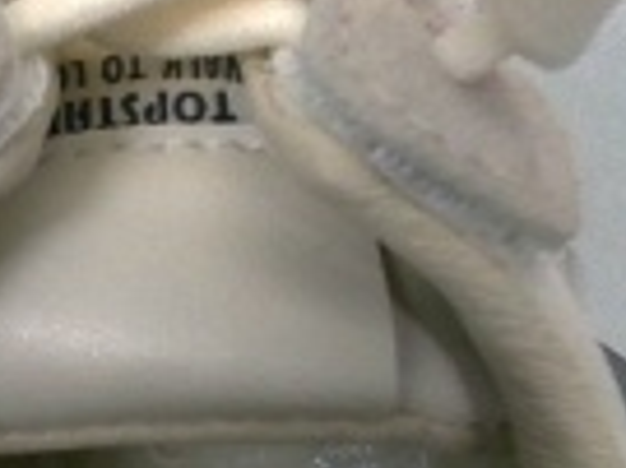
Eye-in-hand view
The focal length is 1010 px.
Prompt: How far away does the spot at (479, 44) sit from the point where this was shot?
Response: 76 mm

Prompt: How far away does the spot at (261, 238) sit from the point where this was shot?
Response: 73 mm

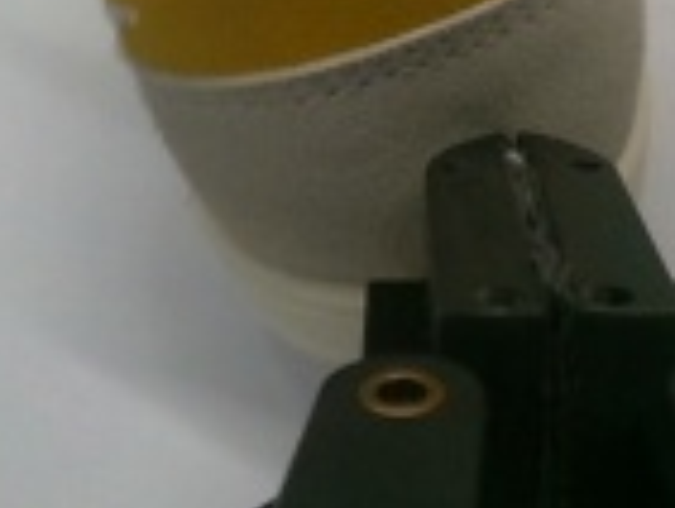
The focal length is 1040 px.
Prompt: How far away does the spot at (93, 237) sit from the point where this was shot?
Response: 166 mm

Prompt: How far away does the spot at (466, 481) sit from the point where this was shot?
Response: 63 mm

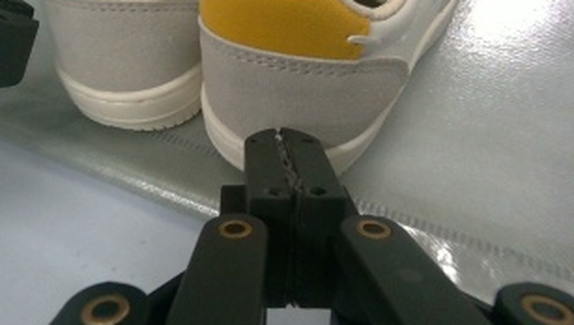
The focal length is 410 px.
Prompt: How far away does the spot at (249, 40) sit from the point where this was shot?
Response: 86 mm

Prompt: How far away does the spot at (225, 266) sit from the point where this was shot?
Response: 61 mm

